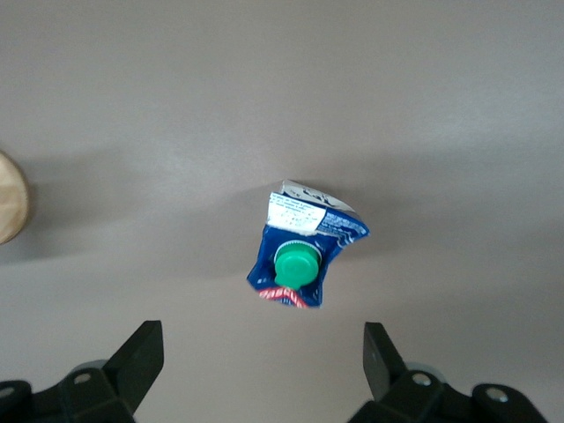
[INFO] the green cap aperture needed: 3.2 centimetres
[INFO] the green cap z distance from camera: 23.6 centimetres
